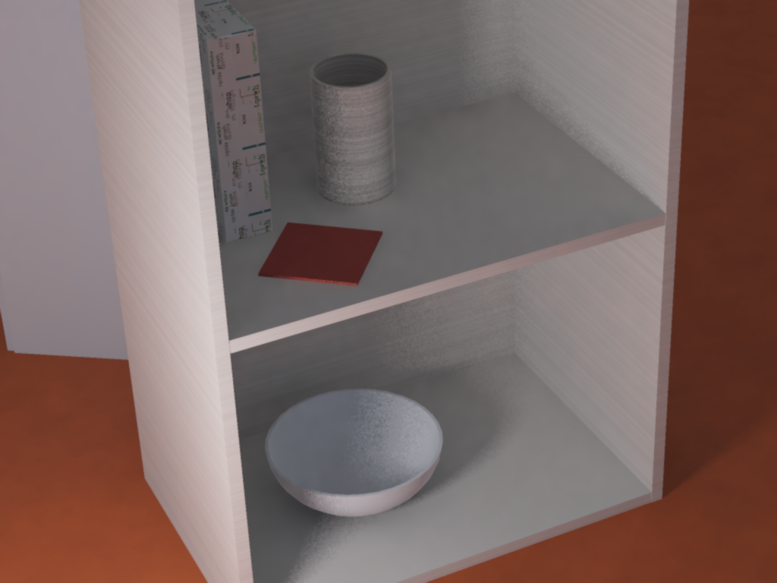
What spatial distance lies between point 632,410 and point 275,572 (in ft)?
1.155

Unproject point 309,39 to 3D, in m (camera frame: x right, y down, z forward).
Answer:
(-0.068, -0.217, 1.581)

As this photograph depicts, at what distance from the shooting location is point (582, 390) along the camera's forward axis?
5.719 ft

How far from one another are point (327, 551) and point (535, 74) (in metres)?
0.464

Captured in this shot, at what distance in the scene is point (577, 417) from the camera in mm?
1767

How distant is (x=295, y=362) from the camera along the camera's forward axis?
1744mm

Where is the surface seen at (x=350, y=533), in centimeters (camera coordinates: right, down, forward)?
(-3.4, 21.5, 163.6)

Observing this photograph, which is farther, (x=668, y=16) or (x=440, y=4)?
(x=440, y=4)

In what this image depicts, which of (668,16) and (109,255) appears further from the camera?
(109,255)

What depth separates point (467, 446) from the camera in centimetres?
173.5

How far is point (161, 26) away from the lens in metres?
1.275

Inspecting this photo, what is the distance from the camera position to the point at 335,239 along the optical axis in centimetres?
149.0

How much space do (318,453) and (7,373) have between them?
0.372 metres

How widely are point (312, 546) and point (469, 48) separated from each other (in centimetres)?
46.7

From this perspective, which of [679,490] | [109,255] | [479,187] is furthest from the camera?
[109,255]

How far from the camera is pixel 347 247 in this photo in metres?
1.479

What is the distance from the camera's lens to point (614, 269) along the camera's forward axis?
1619mm

